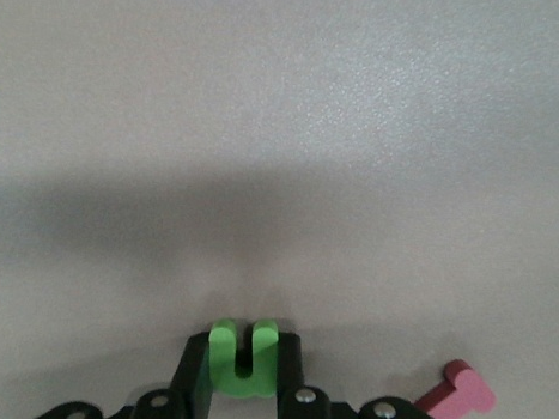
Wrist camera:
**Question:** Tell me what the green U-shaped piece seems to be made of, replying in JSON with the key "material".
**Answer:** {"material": "plastic or foam"}

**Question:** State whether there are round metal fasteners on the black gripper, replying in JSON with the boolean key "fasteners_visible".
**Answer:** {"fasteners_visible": true}

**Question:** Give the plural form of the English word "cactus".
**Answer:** The plural of "cactus" is "cacti" or "cactuses".

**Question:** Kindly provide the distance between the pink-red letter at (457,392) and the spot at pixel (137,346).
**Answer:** 10.8 cm

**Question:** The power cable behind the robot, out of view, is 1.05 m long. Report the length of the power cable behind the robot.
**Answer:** The power cable is 1.05 m long.

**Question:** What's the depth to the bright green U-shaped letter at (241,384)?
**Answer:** The bright green U-shaped letter at (241,384) sits about 14.8 cm away.

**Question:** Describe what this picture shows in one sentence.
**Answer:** A black gripper at the bottom edge holds a bright green U-shaped piece above a plain grayish surface, with a pink-red piece off to the right.

